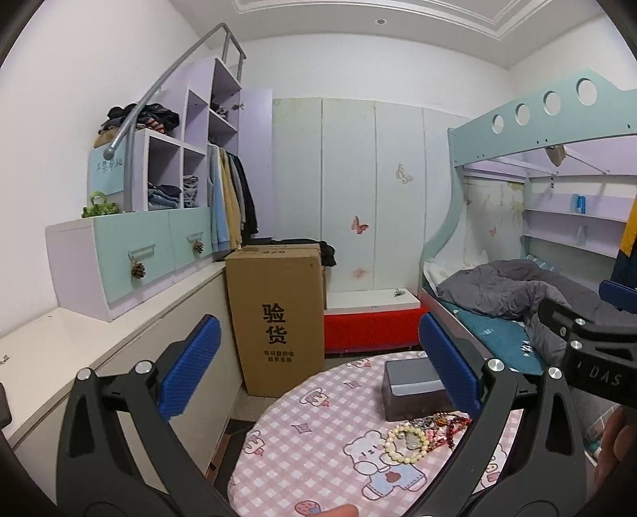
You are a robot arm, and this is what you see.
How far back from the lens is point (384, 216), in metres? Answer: 1.718 metres.
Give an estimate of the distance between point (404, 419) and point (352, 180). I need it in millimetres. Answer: 1557 millimetres.
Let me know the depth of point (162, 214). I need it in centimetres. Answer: 74.1 centimetres.
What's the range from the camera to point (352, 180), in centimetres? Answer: 167.7 centimetres.
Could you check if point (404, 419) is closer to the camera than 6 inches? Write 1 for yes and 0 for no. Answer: 0
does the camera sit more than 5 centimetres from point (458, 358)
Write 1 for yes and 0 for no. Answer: 1
